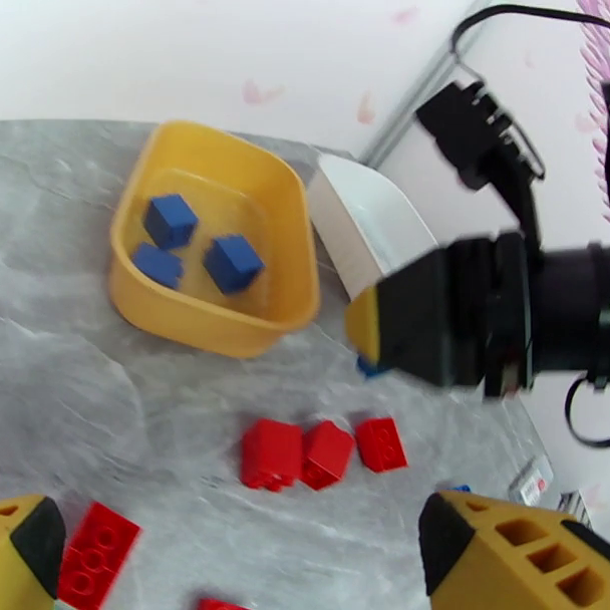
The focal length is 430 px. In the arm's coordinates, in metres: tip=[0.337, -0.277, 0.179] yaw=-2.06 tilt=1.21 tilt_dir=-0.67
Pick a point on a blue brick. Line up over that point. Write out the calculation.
Blue brick: at (171, 221)
Where the gripper would land: (129, 562)
Offset right in the image ≈ -0.007 m (measured parallel to the ground, though from here the point appears right of the landing spot)
Offset up in the image ≈ 0.264 m
Image right, in the arm's axes = (cos(yaw), sin(yaw)) = (cos(-2.06), sin(-2.06)) = (-0.470, -0.883)
Image up, in the arm's axes = (-sin(yaw), cos(yaw)) = (0.883, -0.470)
Move = offset right × image right + offset up × image up = -0.007 × (-0.470, -0.883) + 0.264 × (0.883, -0.470) = (0.236, -0.118) m
New position = tip + move = (0.337, -0.277) + (0.236, -0.118) = (0.573, -0.395) m
Length of the move = √(0.236² + (-0.118)²) = 0.264 m
Lined up already (within 0.02 m)? 0.264 ≥ 0.02, so no
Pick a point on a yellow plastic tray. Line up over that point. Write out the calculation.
Yellow plastic tray: at (240, 189)
Where the gripper would land: (129, 562)
Offset right in the image ≈ 0.066 m
Offset up in the image ≈ 0.385 m
Image right, in the arm's axes = (cos(yaw), sin(yaw)) = (cos(-2.06), sin(-2.06)) = (-0.470, -0.883)
Image up, in the arm's axes = (-sin(yaw), cos(yaw)) = (0.883, -0.470)
Move = offset right × image right + offset up × image up = 0.066 × (-0.470, -0.883) + 0.385 × (0.883, -0.470) = (0.309, -0.239) m
New position = tip + move = (0.337, -0.277) + (0.309, -0.239) = (0.646, -0.516) m
Length of the move = √(0.309² + (-0.239)²) = 0.391 m
Lined up already (within 0.02 m)? 0.391 ≥ 0.02, so no
